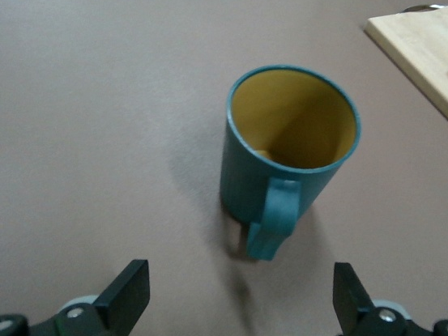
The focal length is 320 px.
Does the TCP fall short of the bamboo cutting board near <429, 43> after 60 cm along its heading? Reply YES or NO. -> NO
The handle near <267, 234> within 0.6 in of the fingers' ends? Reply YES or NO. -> NO
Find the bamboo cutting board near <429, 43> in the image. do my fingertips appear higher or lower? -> The fingertips are lower in the image.
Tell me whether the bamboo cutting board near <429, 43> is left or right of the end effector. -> That's right.
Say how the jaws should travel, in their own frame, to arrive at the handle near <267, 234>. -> Go 1.4 cm to the right, 2.1 cm up and 0.9 cm forward.
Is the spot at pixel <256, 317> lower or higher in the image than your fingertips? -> In the image, the spot at pixel <256, 317> appears lower than the fingertips.
